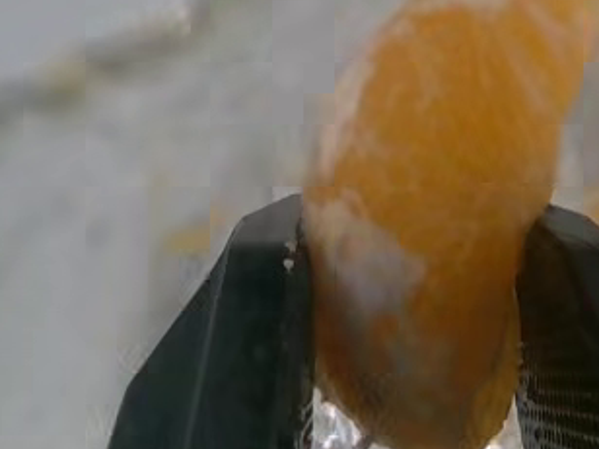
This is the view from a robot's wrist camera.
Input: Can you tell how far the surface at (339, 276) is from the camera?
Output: 82 mm.
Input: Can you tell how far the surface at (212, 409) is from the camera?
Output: 65 mm.
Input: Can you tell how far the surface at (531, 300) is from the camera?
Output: 82 mm.
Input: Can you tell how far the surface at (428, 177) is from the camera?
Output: 78 mm.
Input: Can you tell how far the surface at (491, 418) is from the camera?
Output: 89 mm.
